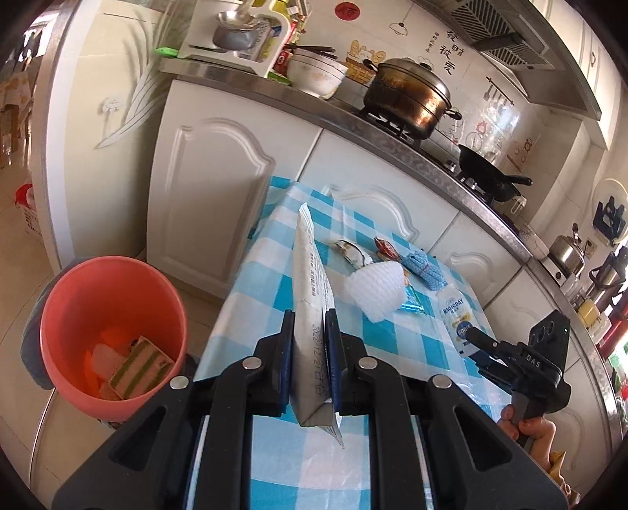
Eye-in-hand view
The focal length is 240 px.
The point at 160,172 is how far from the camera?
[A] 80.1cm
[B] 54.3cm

[B] 54.3cm

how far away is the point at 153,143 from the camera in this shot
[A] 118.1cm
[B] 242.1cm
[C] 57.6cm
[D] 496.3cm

[C] 57.6cm

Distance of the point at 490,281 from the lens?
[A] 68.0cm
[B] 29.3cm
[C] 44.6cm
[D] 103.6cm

[A] 68.0cm

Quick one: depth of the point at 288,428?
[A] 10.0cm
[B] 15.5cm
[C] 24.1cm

[B] 15.5cm

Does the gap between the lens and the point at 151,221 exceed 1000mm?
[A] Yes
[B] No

[B] No

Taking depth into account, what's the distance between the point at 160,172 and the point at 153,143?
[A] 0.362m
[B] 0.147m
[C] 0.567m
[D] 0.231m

[B] 0.147m

